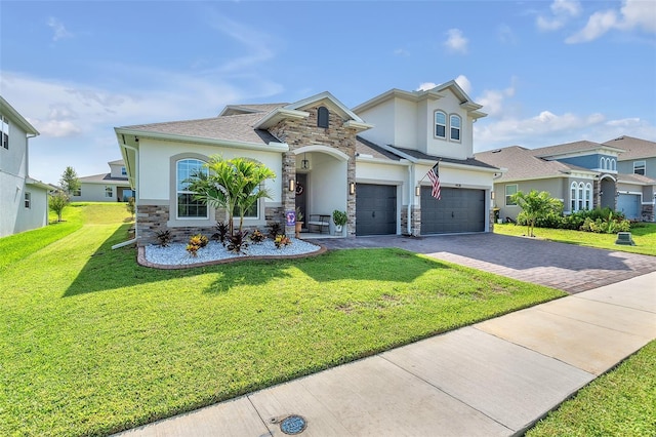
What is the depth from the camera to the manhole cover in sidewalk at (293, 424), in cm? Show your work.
Edge pixels: (279, 424), (307, 424)
Real size across the view ≈ 23.4 cm
Size in the image = 307 - 279 = 28 px
Focal length ≈ 330 px
Distance from the camera = focal length × real size / size in the image = 330 × 23.4 / 28 = 275.8 cm
